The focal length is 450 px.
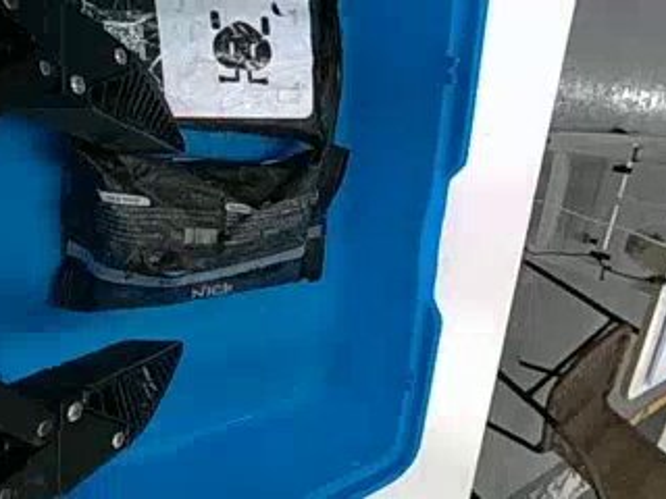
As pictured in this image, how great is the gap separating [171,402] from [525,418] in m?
2.47

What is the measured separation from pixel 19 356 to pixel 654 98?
8.502 ft

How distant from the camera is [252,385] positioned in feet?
0.98

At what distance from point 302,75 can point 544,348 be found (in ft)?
7.44

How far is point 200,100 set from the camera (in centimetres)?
18.7

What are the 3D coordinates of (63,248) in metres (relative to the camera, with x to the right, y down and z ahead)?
(-0.121, 0.000, 0.202)

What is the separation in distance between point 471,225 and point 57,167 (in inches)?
11.63

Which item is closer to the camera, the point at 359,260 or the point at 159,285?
the point at 159,285

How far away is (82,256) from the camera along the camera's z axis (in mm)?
181

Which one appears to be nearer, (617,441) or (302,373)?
(302,373)

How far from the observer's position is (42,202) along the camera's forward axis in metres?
0.19

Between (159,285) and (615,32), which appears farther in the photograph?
(615,32)

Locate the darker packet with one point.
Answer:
[207, 223]

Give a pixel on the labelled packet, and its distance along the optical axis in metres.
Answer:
(242, 63), 0.191 metres

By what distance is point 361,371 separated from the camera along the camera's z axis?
304 millimetres

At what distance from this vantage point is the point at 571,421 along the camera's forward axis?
1.61 meters

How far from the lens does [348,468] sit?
0.28 m

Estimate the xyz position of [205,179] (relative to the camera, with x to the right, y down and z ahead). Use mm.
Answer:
(-52, -28, 183)

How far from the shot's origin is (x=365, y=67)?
25.3cm
